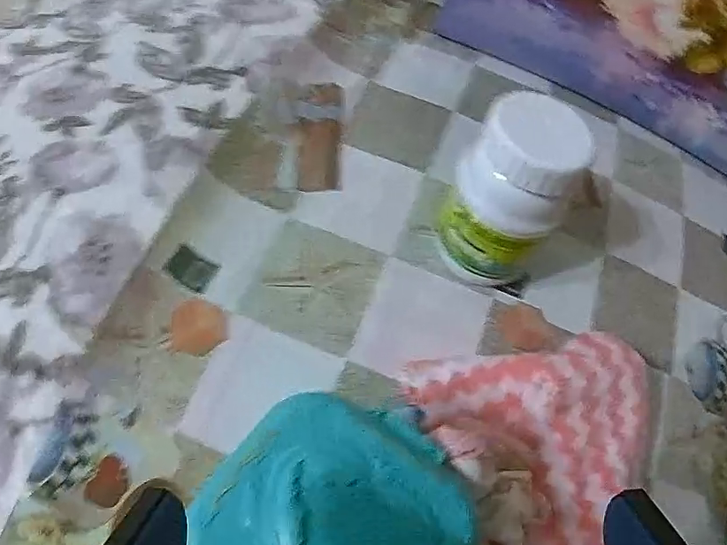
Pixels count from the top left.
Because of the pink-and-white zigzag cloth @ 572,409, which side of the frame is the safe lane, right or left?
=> left
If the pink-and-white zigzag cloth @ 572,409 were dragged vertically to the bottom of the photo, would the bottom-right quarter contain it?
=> yes
